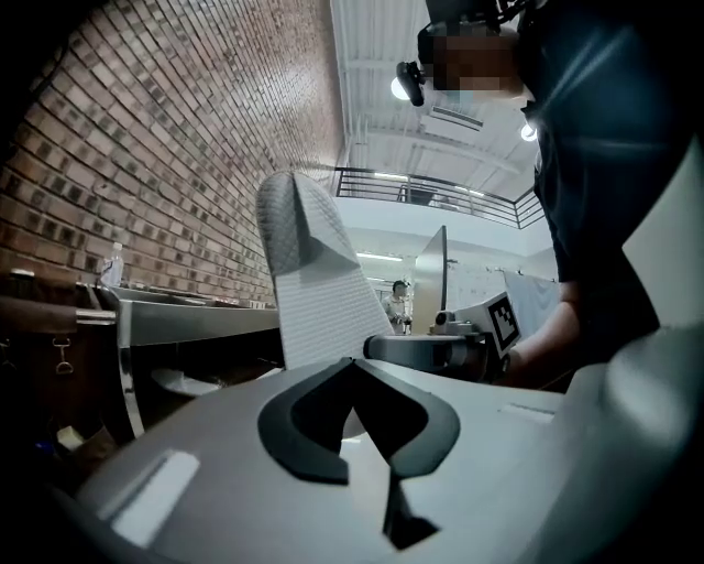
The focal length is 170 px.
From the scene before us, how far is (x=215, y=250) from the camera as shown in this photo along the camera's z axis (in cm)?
78.4

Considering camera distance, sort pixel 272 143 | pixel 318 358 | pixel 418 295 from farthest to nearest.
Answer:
pixel 418 295
pixel 272 143
pixel 318 358

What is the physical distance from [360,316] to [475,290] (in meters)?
2.251

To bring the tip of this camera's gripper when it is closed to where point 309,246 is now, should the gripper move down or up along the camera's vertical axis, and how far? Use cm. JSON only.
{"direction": "up", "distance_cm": 8.7}

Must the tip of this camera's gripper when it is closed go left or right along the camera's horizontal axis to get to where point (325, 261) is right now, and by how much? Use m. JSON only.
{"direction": "left", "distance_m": 0.035}

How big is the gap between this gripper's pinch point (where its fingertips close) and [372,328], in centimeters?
6.2

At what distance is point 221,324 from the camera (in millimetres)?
365

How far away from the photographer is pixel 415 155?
3.921 metres

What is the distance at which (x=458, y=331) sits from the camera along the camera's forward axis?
17.5 cm

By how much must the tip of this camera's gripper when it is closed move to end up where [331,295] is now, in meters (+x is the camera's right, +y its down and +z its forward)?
(-0.027, -0.038, 0.049)

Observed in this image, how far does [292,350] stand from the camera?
120 millimetres

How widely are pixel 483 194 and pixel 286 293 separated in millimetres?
4688

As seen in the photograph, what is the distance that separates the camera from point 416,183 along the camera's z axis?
311.6 cm

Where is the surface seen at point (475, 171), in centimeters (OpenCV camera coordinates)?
(377.9, -332.1, 380.9)

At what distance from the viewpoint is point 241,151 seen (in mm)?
786

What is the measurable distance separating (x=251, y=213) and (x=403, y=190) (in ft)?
10.212

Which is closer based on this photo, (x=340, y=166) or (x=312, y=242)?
(x=312, y=242)

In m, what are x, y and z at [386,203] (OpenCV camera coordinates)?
(0.641, -1.405, 2.828)

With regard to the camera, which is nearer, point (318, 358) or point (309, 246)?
point (318, 358)

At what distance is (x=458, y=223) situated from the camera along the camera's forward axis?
8.839 ft

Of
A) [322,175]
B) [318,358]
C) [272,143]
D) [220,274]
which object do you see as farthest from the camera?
[322,175]

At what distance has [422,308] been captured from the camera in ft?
4.924

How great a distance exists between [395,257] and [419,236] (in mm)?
1390

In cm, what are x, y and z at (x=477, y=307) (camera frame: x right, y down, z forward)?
(14.7, 3.2, 16.5)

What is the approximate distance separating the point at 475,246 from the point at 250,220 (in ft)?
11.374

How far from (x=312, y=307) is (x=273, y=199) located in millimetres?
124

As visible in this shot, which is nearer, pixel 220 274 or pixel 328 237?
pixel 328 237
